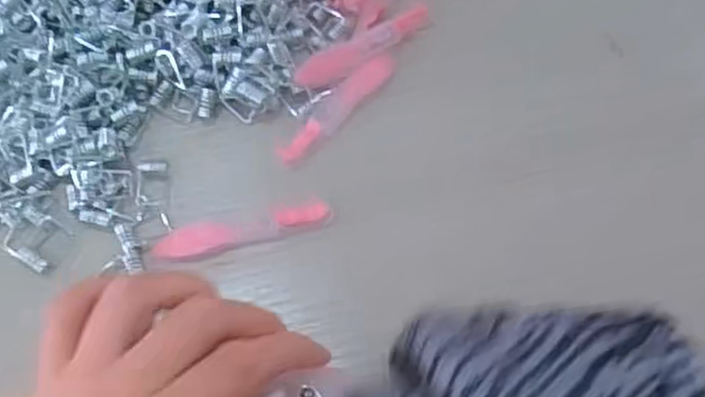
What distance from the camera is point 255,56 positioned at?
1.102 feet

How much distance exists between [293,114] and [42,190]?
0.12 metres

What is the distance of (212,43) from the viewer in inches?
13.14

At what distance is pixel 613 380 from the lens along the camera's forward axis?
0.21 m

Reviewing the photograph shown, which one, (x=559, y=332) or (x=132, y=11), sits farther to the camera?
(x=132, y=11)

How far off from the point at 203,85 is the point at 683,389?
9.33 inches

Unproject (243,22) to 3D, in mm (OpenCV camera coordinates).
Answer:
(-53, -85, 345)

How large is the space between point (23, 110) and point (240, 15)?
110mm

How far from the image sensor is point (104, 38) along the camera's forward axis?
0.34 metres

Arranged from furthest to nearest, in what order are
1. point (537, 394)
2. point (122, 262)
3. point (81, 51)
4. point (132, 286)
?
point (81, 51), point (122, 262), point (132, 286), point (537, 394)

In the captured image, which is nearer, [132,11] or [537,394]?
[537,394]

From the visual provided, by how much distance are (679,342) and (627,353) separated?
2.2cm

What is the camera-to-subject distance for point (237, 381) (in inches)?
8.89

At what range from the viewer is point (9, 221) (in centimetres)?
31.5

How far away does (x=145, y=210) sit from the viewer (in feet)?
1.05

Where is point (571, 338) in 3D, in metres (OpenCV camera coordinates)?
(0.067, 0.043, 0.215)

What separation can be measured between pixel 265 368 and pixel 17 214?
0.15 m

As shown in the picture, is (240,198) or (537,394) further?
(240,198)

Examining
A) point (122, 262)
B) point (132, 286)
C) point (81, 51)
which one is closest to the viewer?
point (132, 286)

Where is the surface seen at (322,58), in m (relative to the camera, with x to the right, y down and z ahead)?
(-0.014, -0.067, 0.338)

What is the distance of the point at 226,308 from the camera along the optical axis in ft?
0.81

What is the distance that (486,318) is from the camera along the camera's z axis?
0.24m

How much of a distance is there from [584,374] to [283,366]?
0.317 feet
